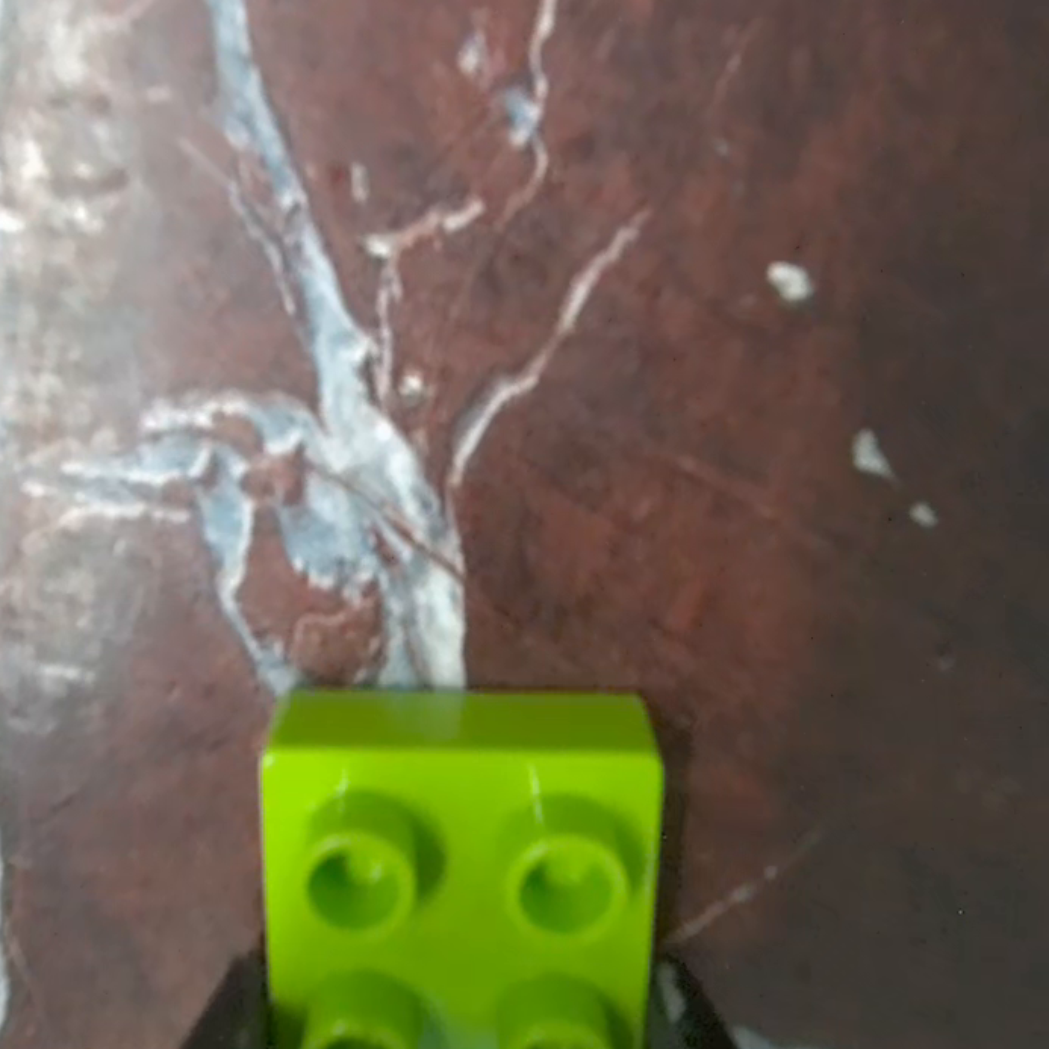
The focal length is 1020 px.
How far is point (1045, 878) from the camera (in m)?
0.091
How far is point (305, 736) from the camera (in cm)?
8.2
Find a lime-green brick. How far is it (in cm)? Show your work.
Position in the image: (457, 816)
Endpoints: (276, 1020), (641, 1020)
Span in pixels = 641 - 276 = 365 px
Physical span: about 3.0 cm
Distance from the camera = focal length * physical span / span in pixels = 1020 * 3.0 / 365 = 8.4 cm
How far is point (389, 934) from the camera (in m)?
0.082
